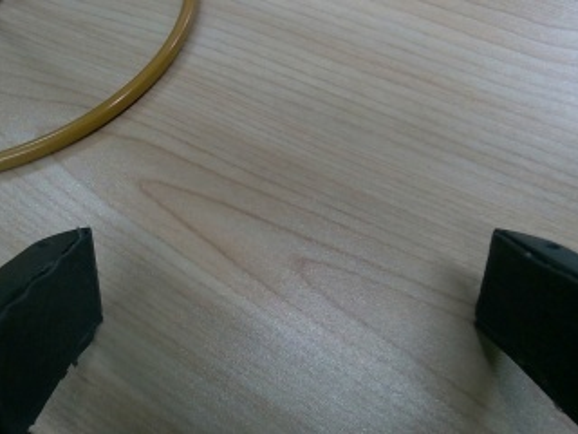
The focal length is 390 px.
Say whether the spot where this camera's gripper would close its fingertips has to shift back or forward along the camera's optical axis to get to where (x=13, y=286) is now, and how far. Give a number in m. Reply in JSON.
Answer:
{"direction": "back", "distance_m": 0.049}

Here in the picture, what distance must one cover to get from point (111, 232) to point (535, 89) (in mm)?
176

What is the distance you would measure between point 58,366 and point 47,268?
0.020 m

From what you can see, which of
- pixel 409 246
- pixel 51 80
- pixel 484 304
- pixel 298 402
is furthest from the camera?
pixel 51 80

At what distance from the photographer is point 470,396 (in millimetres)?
120

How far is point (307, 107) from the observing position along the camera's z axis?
0.163 m

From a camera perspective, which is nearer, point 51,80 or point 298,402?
point 298,402

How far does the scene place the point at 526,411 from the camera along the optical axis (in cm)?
11.9

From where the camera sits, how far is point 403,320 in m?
0.128

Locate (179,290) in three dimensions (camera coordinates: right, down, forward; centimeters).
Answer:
(-3.7, 2.5, 13.1)

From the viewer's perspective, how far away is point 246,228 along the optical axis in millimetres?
141

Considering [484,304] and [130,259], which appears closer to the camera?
[484,304]

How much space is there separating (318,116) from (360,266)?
0.064 metres

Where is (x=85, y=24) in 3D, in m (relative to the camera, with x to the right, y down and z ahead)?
(-0.101, -0.096, 0.185)

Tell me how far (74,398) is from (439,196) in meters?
0.138

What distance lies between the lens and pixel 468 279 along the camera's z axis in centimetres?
13.4

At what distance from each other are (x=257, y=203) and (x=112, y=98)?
3.06 inches

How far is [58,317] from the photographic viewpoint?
0.074 metres

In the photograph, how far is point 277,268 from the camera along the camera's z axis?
0.442ft

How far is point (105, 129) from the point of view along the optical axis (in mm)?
158

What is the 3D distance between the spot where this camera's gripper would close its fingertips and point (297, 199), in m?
0.036

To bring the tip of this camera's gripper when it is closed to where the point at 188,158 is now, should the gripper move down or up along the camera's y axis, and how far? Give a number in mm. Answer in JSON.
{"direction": "up", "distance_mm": 30}

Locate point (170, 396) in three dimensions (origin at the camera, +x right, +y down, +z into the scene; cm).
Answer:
(-3.6, 5.5, 11.7)

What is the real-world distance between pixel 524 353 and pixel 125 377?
0.353 feet

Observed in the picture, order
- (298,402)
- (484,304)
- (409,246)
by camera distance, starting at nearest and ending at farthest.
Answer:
(484,304), (298,402), (409,246)

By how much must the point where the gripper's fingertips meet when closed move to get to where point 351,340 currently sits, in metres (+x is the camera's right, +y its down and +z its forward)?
(0.021, 0.032, 0.013)

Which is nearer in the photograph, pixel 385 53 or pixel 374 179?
pixel 374 179
